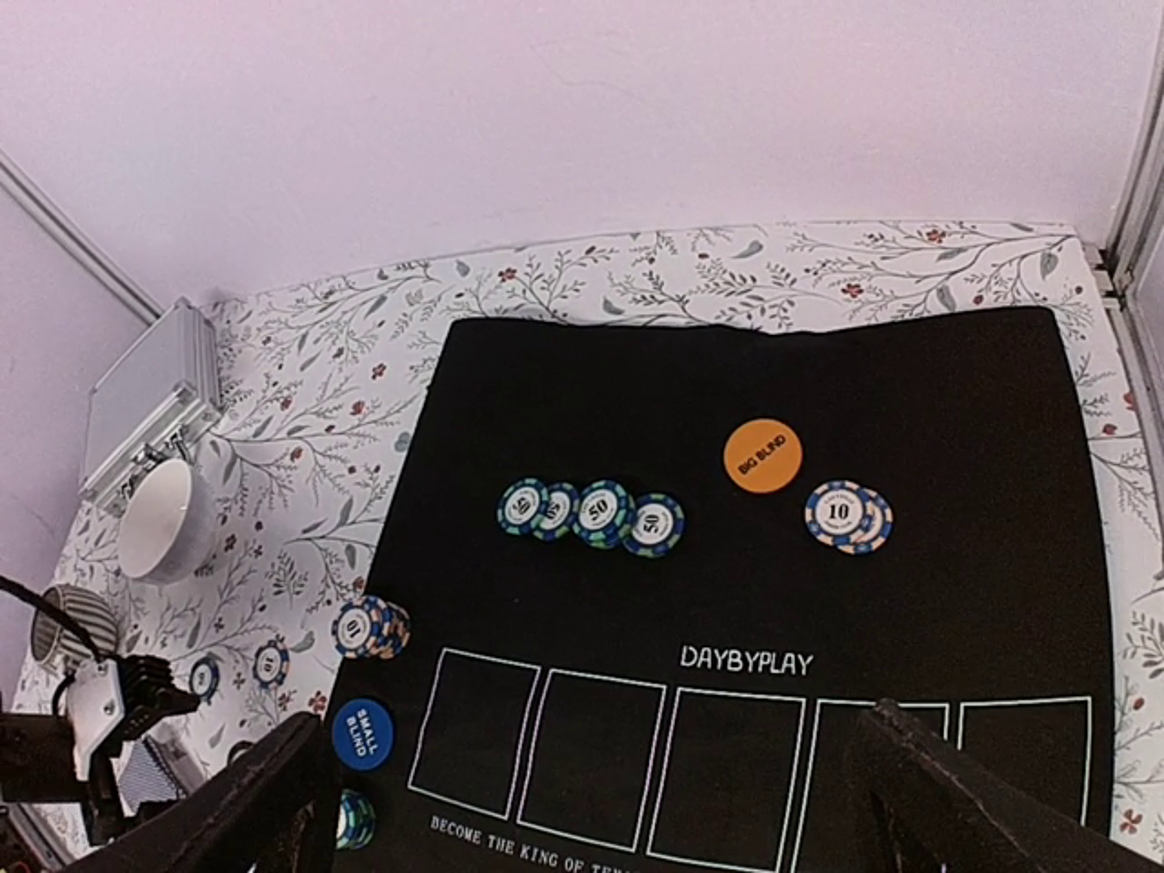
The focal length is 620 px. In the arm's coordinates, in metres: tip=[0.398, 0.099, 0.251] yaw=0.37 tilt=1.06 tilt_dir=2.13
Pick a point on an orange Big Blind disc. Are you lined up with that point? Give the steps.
Orange Big Blind disc: at (761, 453)
Where the gripper would land if lowered straight down: (741, 773)
Gap right in the picture ≈ 0.033 m
Gap up in the picture ≈ 0.185 m
Picture right, in the arm's axes = (cos(yaw), sin(yaw)) = (cos(0.37), sin(0.37)) = (0.932, 0.362)
Picture up, in the arm's axes = (-sin(yaw), cos(yaw)) = (-0.362, 0.932)
Move = gap right × picture right + gap up × picture up = 0.033 × (0.932, 0.362) + 0.185 × (-0.362, 0.932) = (-0.036, 0.184) m
New position = tip + move = (0.398, 0.099) + (-0.036, 0.184) = (0.362, 0.283) m
Length of the move = √((-0.036)² + 0.184²) = 0.187 m
Lined up (within 0.02 m)? 0.187 ≥ 0.02, so no
